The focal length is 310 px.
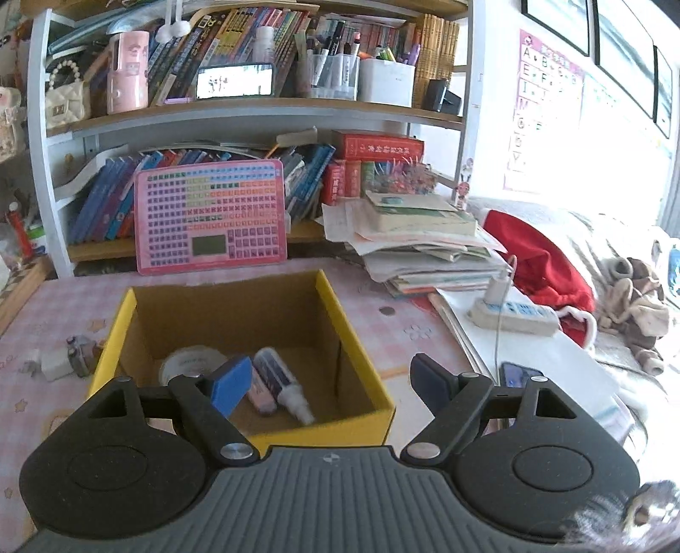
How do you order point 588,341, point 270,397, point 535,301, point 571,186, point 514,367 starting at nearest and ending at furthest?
point 270,397 < point 514,367 < point 588,341 < point 535,301 < point 571,186

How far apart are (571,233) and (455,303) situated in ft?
3.093

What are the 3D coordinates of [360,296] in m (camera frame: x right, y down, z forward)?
(0.057, 0.023, 0.563)

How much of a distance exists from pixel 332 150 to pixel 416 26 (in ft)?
1.266

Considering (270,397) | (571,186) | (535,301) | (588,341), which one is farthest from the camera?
(571,186)

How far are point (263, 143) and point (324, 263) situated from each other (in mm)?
366

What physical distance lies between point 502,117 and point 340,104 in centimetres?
78.8

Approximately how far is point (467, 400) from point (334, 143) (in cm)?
77.1

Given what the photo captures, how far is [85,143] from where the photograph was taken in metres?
0.633

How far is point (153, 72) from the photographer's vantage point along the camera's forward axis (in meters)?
0.478

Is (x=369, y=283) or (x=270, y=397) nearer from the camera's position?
(x=270, y=397)

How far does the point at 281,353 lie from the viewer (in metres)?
0.421

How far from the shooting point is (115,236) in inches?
24.55

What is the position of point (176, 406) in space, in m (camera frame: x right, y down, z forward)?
(-0.042, 0.034, 0.076)

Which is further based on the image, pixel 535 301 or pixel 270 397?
pixel 535 301

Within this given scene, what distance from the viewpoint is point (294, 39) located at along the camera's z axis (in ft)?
1.697

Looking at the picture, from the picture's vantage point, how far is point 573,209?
1183 mm

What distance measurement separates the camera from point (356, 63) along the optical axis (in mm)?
506

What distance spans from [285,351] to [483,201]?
0.928m

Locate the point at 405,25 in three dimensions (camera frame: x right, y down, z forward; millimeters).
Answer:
(180, -600, 543)

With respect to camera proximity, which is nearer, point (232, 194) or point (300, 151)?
point (232, 194)

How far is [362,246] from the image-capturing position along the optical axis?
20.75 inches

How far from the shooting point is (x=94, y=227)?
59.7 cm
